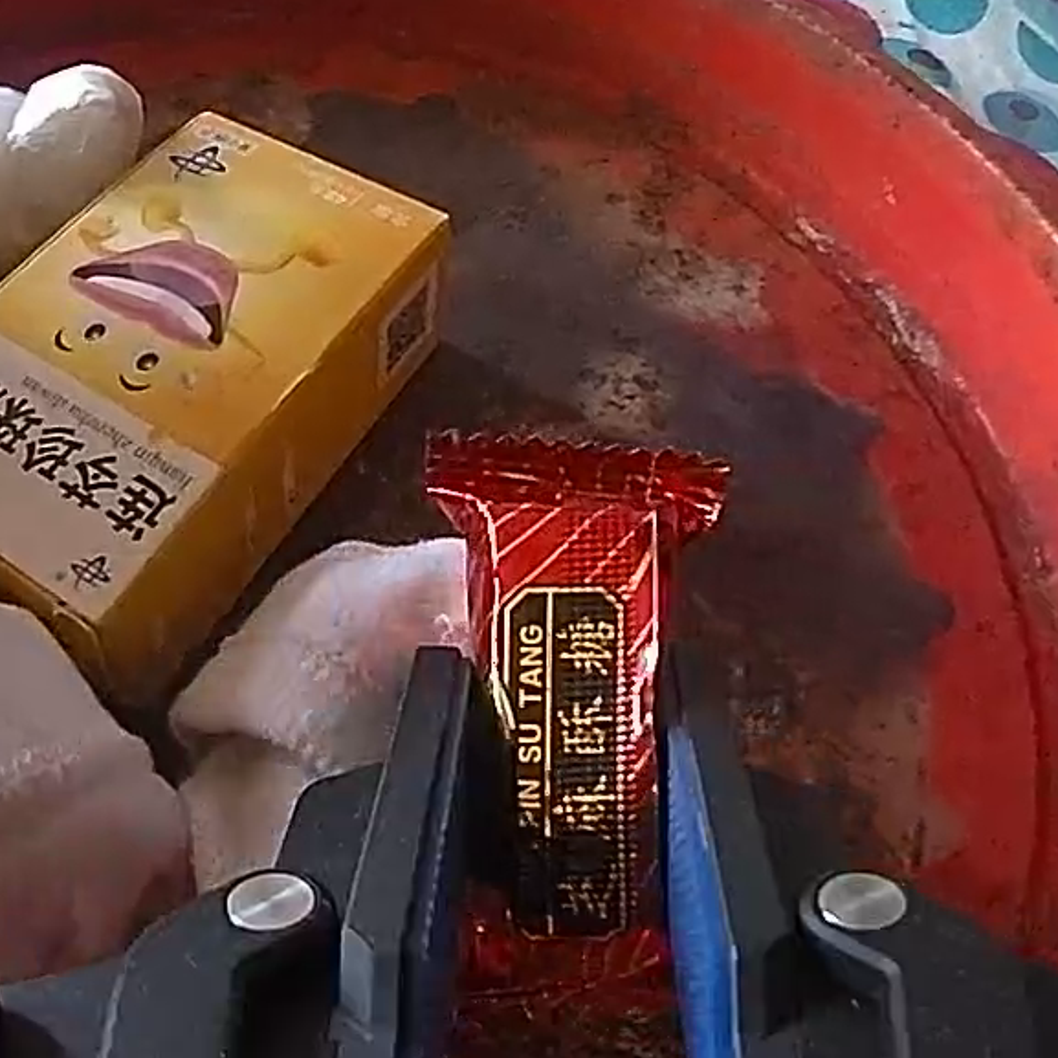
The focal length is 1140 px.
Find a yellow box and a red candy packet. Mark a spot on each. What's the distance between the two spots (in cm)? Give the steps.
Yellow box: pixel (162, 384), depth ≈ 14.7 cm
Red candy packet: pixel (569, 525), depth ≈ 12.2 cm
Gap across the image ≈ 5.7 cm
Depth gap = 14.7 - 12.2 = 2.5 cm
Total distance = √(gap across the image² + depth gap²) = √(5.7² + 2.5²) = 6.2 cm
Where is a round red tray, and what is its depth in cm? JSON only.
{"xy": [978, 598], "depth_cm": 18.0}
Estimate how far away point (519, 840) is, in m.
0.109
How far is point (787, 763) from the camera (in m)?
0.159
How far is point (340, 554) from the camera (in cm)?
13.5
